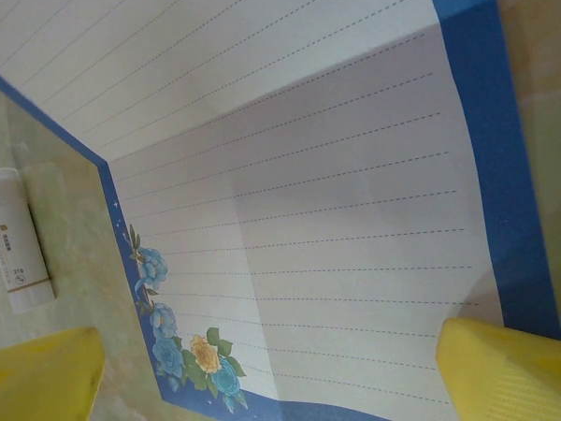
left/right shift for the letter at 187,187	left: 3 centimeters
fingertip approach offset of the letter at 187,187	7 centimeters
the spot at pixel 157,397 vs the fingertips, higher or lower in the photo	lower
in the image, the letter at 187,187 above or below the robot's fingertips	above
